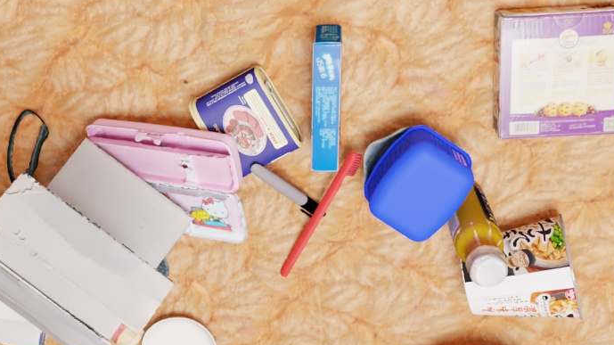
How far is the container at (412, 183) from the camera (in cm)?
92.0
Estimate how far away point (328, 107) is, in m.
0.922
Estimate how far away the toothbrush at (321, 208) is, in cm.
101.1
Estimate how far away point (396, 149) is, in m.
0.947
